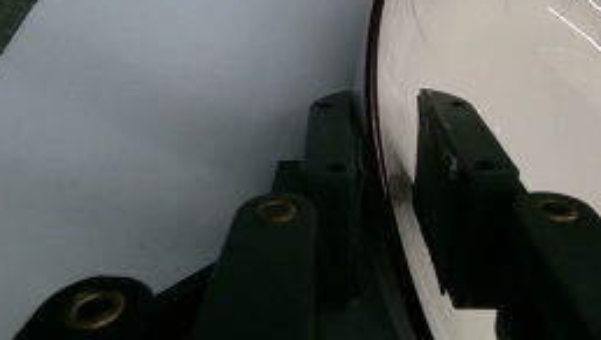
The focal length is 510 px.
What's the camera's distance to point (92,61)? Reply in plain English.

The photo places point (92,61) at a depth of 3.8 in.

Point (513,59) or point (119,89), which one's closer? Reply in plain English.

In the comparison between point (119,89) and point (513,59), the closer to the camera is point (119,89).

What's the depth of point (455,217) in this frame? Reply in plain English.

In camera coordinates, point (455,217) has a depth of 2.9 in.

